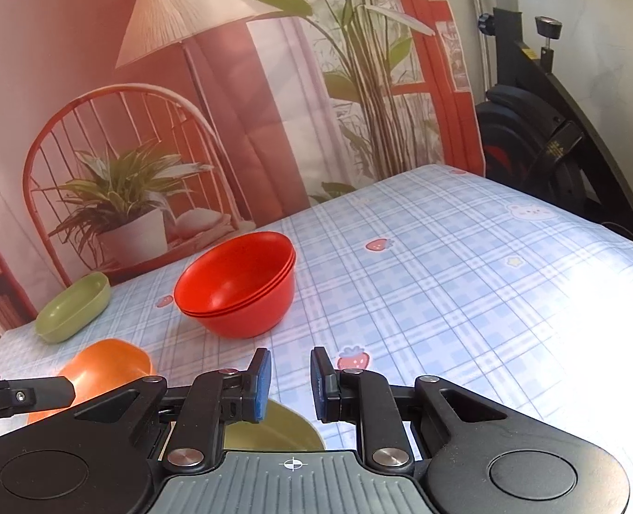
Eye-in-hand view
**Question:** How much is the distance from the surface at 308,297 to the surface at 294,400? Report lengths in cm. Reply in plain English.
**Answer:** The surface at 308,297 and the surface at 294,400 are 12.0 centimetres apart.

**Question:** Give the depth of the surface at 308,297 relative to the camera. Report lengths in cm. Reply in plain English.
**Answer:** The surface at 308,297 is at a depth of 33.7 centimetres.

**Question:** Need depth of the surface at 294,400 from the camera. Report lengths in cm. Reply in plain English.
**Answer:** The camera sees the surface at 294,400 at a depth of 23.6 centimetres.

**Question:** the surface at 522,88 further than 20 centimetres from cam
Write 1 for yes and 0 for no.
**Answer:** 1

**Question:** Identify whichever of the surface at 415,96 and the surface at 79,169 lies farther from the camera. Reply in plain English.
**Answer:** As for the surface at 415,96 and the surface at 79,169, the farther away is the surface at 415,96.

